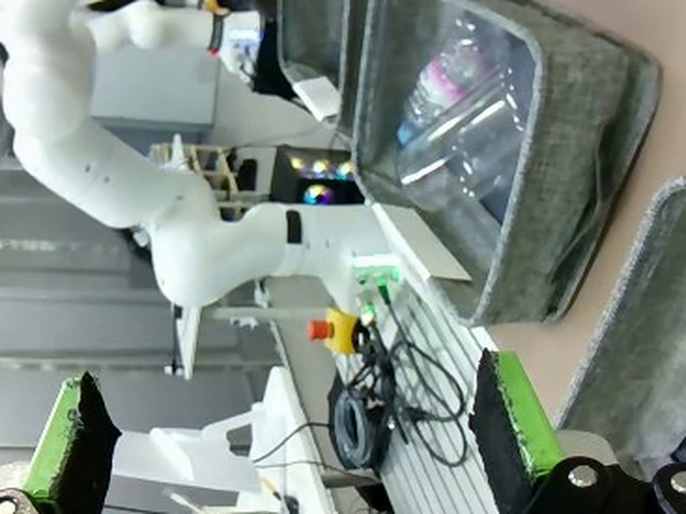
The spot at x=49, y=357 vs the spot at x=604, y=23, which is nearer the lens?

the spot at x=604, y=23

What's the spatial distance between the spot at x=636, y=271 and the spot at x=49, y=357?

370.8cm

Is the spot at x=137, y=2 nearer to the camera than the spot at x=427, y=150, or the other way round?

the spot at x=427, y=150

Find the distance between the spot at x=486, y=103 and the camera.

55.2cm

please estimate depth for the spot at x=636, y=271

32.1cm

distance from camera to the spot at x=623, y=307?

33.7cm

